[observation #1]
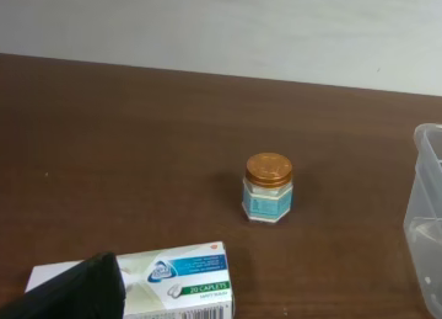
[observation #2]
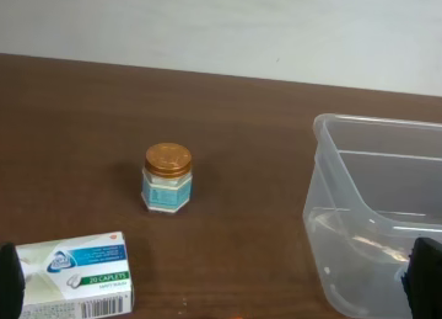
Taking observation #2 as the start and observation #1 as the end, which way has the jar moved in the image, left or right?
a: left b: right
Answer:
b
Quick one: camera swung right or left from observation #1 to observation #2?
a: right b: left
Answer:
a
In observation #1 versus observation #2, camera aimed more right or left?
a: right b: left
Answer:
b
